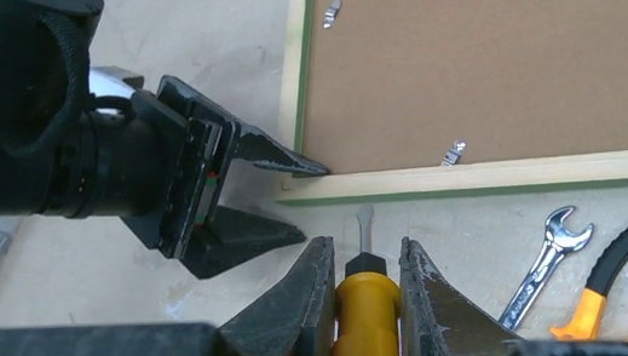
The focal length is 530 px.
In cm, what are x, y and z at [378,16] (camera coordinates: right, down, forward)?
(4.6, -11.4, 36.6)

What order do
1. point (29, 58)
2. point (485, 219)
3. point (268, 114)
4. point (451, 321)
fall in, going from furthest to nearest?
point (268, 114)
point (485, 219)
point (29, 58)
point (451, 321)

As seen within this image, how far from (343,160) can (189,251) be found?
0.368 feet

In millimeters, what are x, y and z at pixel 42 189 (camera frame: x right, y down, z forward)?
(-125, 5, 261)

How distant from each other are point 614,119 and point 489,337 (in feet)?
0.791

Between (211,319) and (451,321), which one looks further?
(211,319)

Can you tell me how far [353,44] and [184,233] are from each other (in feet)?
0.577

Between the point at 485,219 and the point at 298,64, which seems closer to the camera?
the point at 485,219

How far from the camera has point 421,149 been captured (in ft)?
1.062

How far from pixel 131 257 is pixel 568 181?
0.342 metres

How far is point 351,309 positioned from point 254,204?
28.6 centimetres

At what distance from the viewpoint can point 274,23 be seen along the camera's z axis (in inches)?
16.84

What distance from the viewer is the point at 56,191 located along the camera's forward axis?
267 mm

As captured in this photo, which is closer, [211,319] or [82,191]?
[82,191]

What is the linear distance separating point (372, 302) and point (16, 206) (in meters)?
0.209

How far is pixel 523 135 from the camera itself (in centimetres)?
29.1

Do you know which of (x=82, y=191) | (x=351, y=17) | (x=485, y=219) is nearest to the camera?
(x=82, y=191)

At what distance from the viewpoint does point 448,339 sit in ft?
0.248

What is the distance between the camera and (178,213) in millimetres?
297

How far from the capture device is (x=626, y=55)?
27.1 cm

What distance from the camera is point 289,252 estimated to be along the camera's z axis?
0.369 meters

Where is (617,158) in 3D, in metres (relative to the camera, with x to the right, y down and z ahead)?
(0.158, -0.010, 0.255)

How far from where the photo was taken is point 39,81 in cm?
23.0
